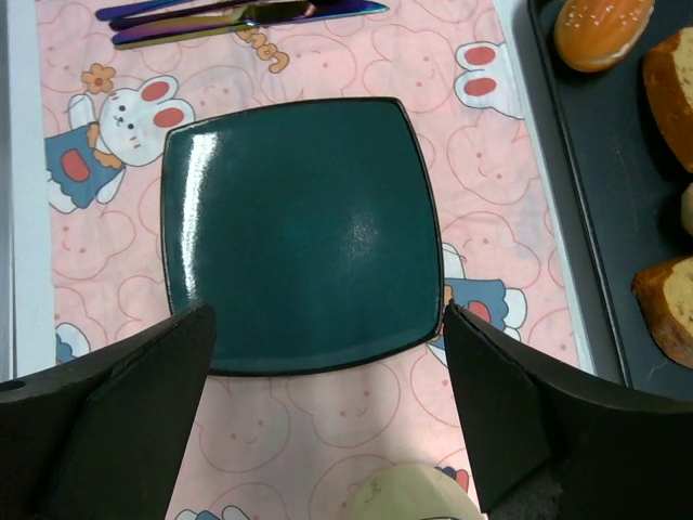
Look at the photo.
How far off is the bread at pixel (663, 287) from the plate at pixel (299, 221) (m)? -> 0.242 meters.
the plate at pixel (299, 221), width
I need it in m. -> 0.186 meters.
